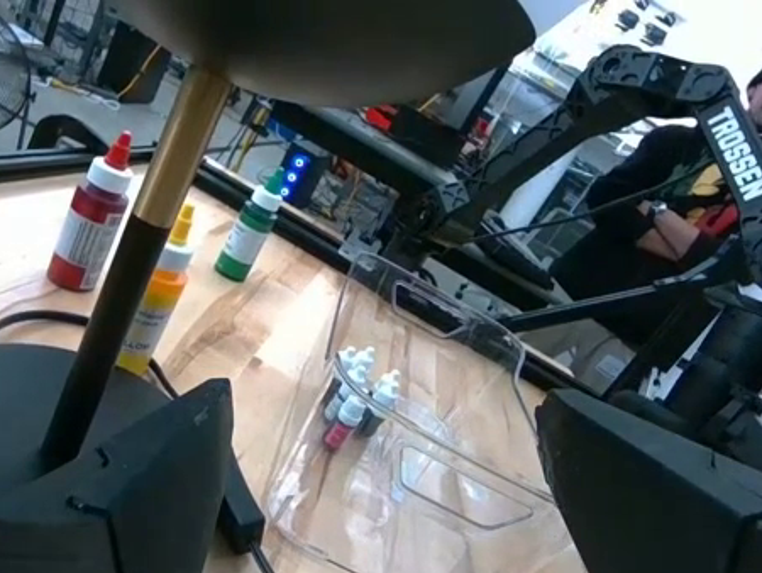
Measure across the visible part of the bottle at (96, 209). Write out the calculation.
Actual size ≈ 12.6 cm
Edges: (68, 289), (125, 131)
Size in the image = sqrt((125 - 68)^2 + (289 - 131)^2) = 168 px
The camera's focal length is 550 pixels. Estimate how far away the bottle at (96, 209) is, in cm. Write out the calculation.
Distance = focal length * actual size / size in the image = 550 * 12.6 / 168 = 41.2 cm
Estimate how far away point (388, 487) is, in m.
0.369
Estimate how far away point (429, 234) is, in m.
0.747
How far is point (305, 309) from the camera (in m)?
0.598
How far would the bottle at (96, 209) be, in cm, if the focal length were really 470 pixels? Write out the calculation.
Distance = focal length * actual size / size in the image = 470 * 12.6 / 168 = 35.2 cm
